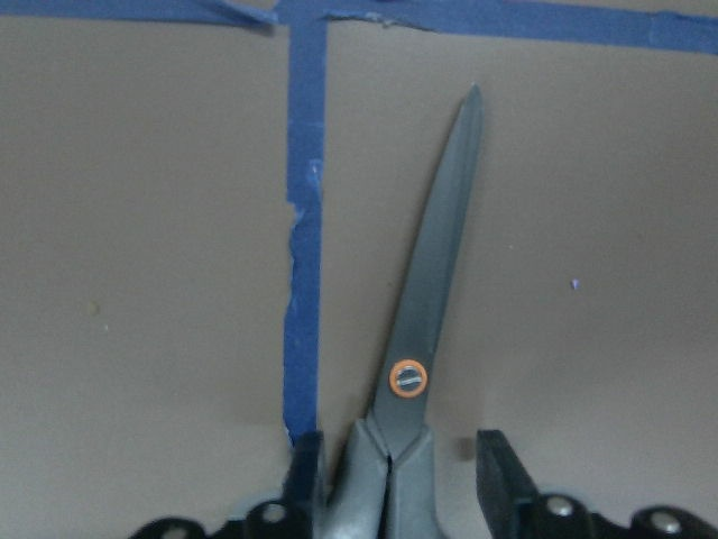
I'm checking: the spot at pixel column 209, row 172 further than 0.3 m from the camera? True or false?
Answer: false
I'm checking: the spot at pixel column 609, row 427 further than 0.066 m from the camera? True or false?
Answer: true
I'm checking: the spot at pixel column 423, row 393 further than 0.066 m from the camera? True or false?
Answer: true
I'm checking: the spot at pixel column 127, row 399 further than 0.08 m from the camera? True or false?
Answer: true
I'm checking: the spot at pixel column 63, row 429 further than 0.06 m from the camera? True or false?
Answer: true
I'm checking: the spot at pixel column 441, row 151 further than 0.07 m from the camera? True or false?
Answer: true
